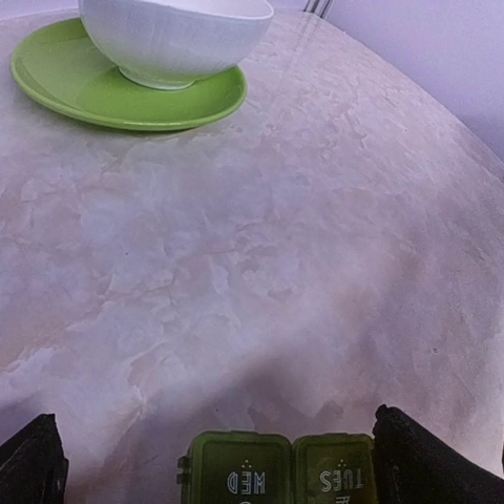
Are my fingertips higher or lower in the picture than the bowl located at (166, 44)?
lower
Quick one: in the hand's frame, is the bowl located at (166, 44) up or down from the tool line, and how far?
up by 0.108 m
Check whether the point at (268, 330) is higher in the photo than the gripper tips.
yes
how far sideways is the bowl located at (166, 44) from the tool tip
left by 0.024 m
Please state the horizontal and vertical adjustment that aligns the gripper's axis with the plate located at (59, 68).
left by 0.095 m, up by 0.103 m
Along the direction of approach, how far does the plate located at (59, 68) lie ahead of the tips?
about 0.164 m
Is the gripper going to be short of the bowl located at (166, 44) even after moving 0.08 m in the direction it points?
yes
